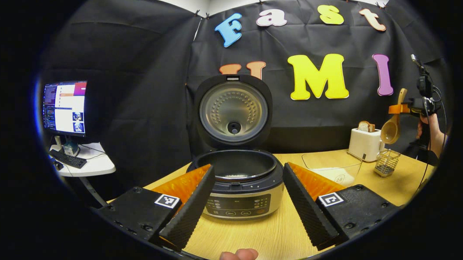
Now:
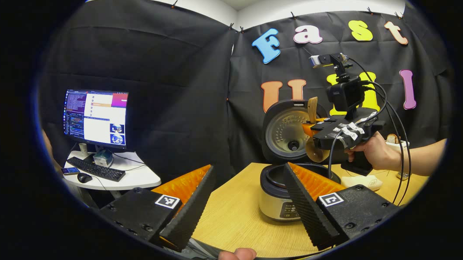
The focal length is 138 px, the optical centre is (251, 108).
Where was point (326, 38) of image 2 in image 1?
[291, 20]
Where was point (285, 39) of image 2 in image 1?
[249, 23]
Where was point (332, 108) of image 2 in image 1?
[294, 90]
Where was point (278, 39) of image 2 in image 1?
[241, 23]
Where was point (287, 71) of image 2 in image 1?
[247, 54]
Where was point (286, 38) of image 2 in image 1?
[250, 21]
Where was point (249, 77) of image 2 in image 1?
[208, 61]
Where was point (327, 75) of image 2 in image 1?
[289, 56]
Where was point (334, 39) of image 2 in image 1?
[299, 22]
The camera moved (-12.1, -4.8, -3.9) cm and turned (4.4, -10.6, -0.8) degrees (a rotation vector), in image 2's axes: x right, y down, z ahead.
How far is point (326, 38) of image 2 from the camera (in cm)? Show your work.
Match in image 1: (291, 20)
Lens distortion: too large to triangulate
Depth ≈ 74.7 cm
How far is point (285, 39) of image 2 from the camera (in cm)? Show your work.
Match in image 1: (249, 23)
Lens distortion: too large to triangulate
Depth ≈ 93.8 cm
